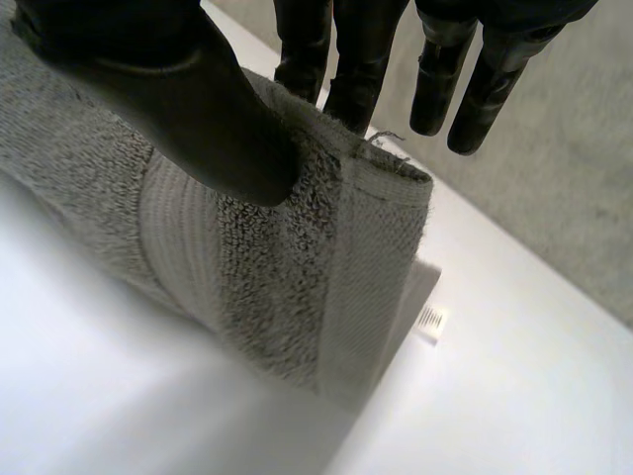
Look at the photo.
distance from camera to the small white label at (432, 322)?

roughly 0.342 m

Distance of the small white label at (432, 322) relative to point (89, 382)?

roughly 0.263 m

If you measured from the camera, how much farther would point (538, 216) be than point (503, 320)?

roughly 0.209 m

